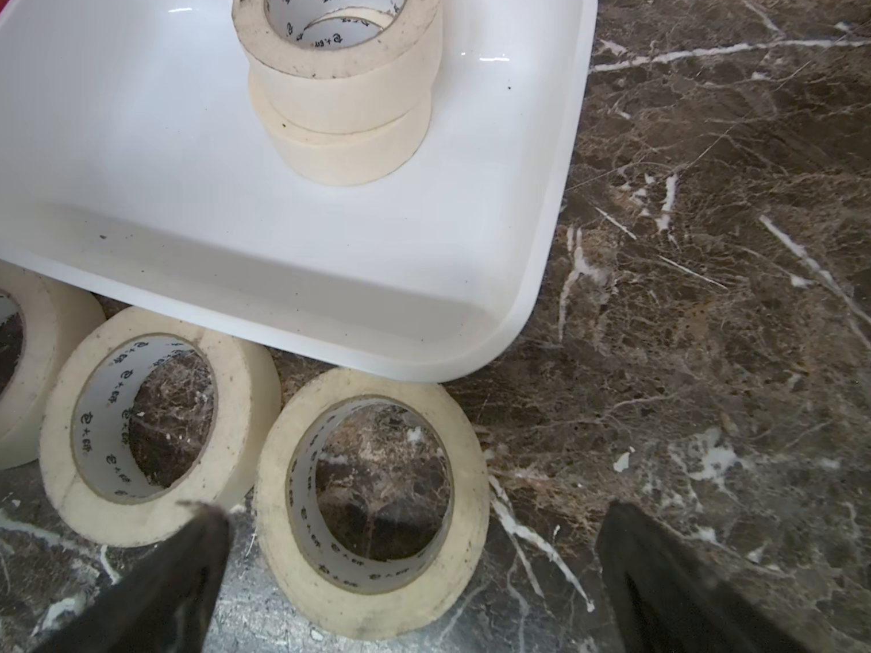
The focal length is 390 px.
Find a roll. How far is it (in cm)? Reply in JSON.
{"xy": [369, 599], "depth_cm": 17.0}
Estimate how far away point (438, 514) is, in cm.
21.0
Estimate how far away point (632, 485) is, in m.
0.205
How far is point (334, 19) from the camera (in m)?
0.257
